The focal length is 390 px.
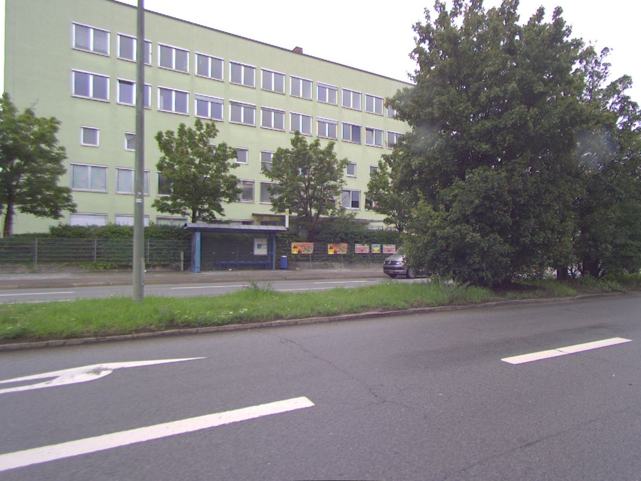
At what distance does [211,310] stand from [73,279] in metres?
13.0

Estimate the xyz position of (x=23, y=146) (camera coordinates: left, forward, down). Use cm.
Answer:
(1334, 1838, -408)

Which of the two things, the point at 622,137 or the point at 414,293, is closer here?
the point at 414,293

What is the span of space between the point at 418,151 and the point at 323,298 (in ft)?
15.7

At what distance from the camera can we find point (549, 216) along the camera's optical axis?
10414 mm

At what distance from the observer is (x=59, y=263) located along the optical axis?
20.4 meters

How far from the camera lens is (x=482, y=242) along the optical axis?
974cm

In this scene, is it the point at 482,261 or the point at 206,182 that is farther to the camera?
the point at 206,182

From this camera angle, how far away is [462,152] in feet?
36.2

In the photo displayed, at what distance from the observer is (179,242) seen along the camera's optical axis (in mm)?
23338

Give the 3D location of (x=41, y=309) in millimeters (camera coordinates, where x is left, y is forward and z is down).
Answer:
(4224, 6170, 1004)

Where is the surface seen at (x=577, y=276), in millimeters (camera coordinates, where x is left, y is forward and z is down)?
(-9051, 13502, 1219)

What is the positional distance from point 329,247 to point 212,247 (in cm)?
795

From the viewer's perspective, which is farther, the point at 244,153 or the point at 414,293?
the point at 244,153

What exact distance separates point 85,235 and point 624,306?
2321 centimetres

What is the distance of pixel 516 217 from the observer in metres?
10.5

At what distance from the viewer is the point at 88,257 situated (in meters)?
21.0

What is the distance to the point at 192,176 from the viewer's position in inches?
855

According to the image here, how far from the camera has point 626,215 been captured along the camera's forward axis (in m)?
12.8

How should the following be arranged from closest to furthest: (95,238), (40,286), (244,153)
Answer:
(40,286) → (95,238) → (244,153)

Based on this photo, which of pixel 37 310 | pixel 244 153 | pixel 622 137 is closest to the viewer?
pixel 37 310

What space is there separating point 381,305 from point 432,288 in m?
1.80

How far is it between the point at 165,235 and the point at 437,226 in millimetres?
17446
